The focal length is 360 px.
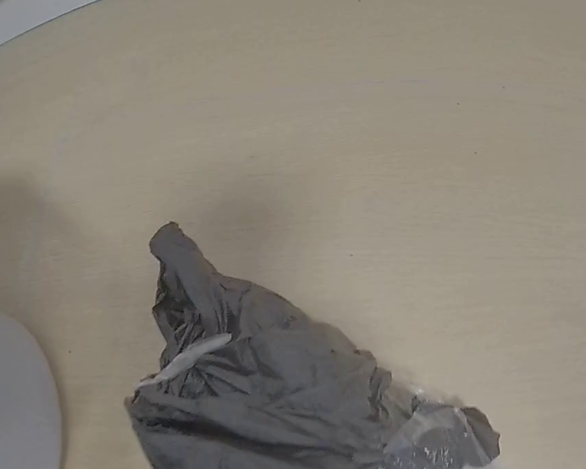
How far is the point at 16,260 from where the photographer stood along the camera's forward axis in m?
0.257

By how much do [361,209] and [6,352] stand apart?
0.242 meters

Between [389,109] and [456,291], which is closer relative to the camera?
[456,291]

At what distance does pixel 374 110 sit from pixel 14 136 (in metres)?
0.361

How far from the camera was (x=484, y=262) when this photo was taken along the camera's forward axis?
20.8cm

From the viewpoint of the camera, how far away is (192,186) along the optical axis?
10.16 inches

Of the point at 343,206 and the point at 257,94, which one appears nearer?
the point at 343,206

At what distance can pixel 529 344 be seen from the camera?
18.3cm

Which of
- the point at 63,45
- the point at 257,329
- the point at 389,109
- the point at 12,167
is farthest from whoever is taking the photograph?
the point at 63,45

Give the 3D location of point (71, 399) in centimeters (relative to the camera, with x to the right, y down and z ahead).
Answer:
(-15.2, 10.6, 19.9)

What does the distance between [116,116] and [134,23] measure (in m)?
0.153

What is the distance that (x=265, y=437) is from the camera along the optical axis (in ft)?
0.297

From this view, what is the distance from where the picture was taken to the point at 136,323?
0.218m

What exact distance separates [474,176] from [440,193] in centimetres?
3.0

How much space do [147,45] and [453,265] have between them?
354 mm

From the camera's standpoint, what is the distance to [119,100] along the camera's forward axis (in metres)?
0.314

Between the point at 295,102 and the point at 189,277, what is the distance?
20.3 cm

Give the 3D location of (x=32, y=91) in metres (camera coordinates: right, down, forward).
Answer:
(-0.295, -0.179, 0.354)

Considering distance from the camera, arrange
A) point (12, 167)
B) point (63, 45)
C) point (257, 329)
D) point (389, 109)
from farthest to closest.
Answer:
point (63, 45), point (12, 167), point (389, 109), point (257, 329)

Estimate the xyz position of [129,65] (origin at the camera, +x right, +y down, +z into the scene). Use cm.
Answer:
(-16.0, -17.6, 33.6)

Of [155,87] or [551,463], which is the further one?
[155,87]

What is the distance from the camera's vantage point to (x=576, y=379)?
17.0 cm

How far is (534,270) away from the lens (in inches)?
7.98
